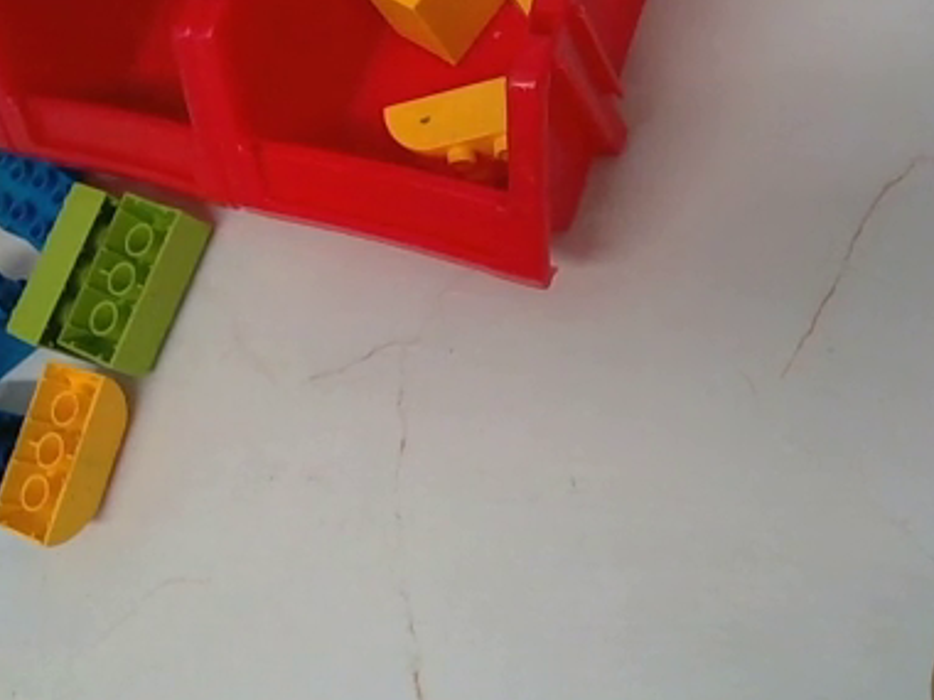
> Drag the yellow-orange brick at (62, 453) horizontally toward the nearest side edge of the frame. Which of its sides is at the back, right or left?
right
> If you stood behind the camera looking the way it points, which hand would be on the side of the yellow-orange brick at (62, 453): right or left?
left
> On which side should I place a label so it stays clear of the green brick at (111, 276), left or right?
right
